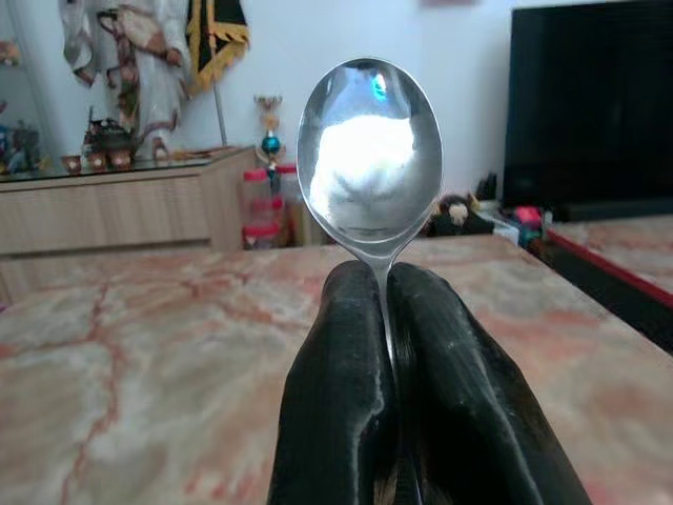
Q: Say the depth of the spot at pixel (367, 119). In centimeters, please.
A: 11.4 centimeters
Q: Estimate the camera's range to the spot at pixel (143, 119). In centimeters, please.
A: 119.5 centimeters
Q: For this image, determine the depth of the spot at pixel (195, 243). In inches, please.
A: 39.3 inches
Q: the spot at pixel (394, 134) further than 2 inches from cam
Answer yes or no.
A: yes
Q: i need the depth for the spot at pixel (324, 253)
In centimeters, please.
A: 81.8 centimeters
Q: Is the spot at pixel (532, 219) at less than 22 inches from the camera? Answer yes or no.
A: no
